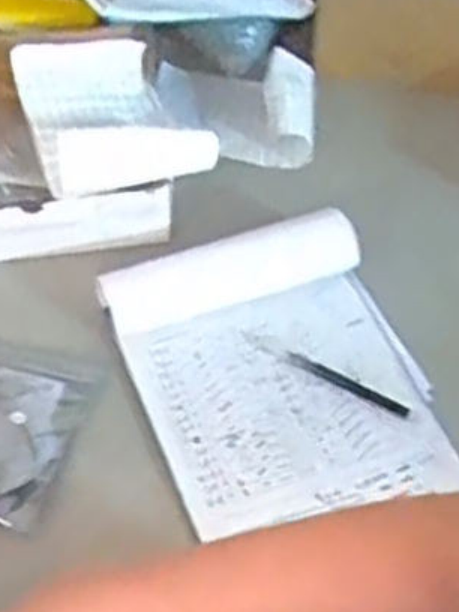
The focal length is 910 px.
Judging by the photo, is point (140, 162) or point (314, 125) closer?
point (140, 162)

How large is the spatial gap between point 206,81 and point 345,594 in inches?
26.36

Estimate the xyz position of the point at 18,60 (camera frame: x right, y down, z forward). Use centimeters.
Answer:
(-17.6, -20.1, 78.4)

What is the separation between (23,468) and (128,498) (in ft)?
0.269

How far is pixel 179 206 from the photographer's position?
85.5cm

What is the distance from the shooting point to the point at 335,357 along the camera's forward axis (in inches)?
29.49

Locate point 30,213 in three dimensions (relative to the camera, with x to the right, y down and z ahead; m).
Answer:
(-0.163, -0.074, 0.756)

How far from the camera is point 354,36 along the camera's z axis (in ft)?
3.123

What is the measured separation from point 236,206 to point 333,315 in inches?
5.79

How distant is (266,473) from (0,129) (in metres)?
0.412

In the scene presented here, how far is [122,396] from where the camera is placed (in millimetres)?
703

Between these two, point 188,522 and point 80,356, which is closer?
point 188,522

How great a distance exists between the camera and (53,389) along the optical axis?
0.705 metres

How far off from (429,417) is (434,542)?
0.292 metres

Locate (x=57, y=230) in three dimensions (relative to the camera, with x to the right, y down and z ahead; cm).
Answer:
(-14.2, -6.1, 76.2)

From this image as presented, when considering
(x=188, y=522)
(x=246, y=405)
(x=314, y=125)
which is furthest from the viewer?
(x=314, y=125)

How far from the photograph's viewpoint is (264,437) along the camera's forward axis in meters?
0.691

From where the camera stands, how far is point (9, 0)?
0.814m

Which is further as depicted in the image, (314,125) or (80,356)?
(314,125)

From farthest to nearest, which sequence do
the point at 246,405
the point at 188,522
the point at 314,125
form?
the point at 314,125 > the point at 246,405 > the point at 188,522

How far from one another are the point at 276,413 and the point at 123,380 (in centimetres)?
12.2

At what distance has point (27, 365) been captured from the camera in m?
0.721

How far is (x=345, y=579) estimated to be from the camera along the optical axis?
435mm
